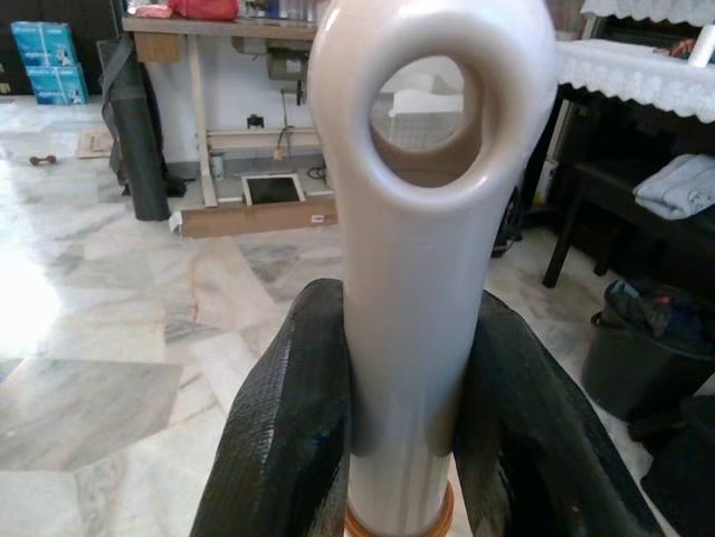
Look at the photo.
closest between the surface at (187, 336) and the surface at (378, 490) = The surface at (378, 490)
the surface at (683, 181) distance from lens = 107.8cm
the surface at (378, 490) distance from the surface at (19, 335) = 138.7cm
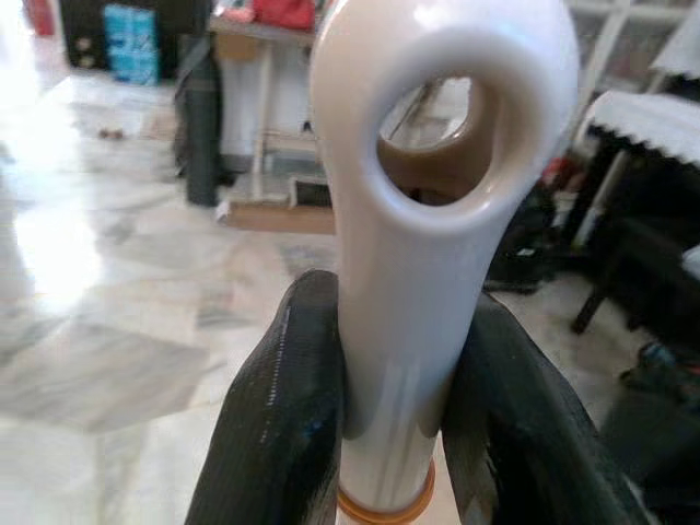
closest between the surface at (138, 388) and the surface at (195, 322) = The surface at (138, 388)
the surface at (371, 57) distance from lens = 6.6cm
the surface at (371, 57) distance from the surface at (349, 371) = 4.8cm
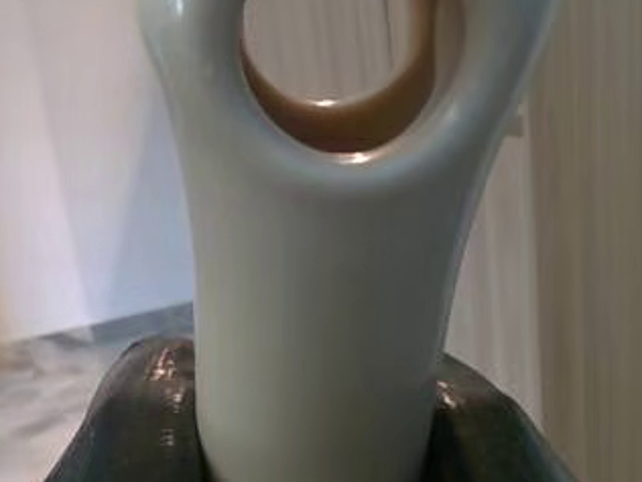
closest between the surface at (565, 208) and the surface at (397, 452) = The surface at (397, 452)
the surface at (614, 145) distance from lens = 96.5cm
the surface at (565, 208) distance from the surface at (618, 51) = 17.5cm
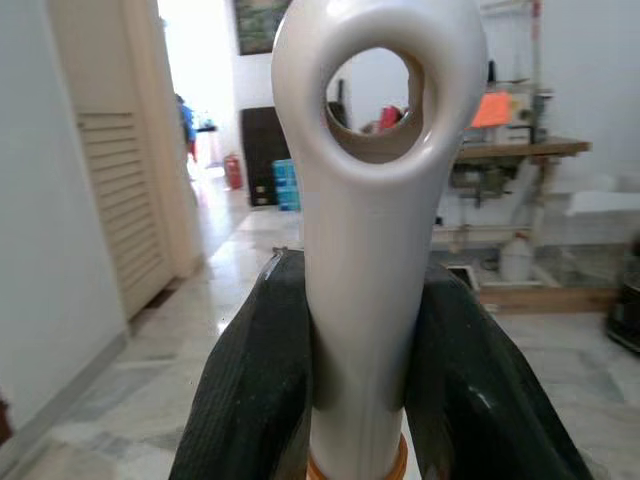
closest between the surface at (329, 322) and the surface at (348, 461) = The surface at (329, 322)
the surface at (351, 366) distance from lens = 7.0cm
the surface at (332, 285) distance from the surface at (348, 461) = 4.7cm
